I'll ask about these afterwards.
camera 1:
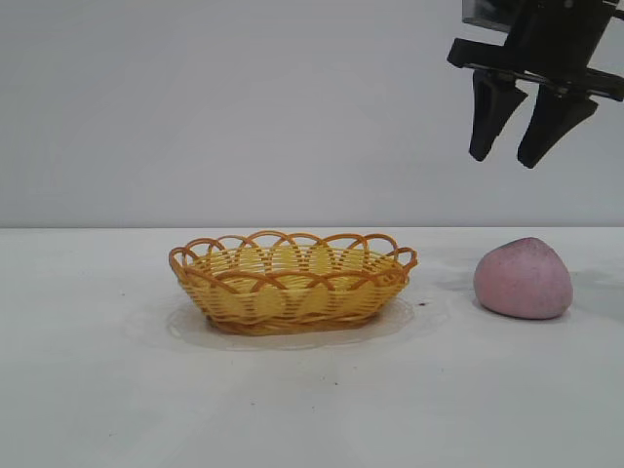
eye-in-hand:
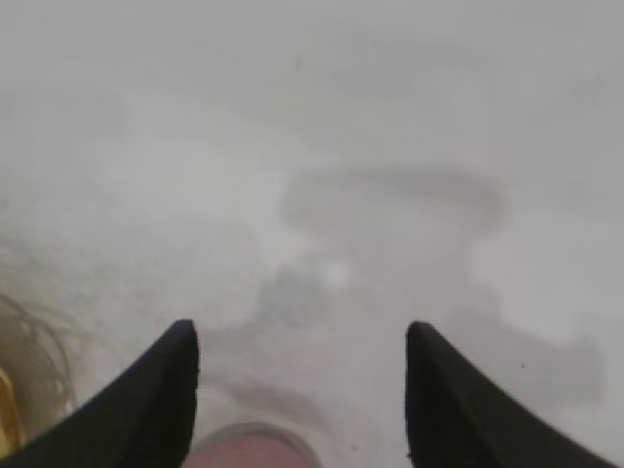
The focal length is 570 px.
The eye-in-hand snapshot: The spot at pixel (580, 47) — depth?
207 millimetres
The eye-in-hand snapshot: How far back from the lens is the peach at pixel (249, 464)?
215 millimetres
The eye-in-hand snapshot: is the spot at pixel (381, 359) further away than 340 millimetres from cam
no
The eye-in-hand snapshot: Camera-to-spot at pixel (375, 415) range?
211 millimetres
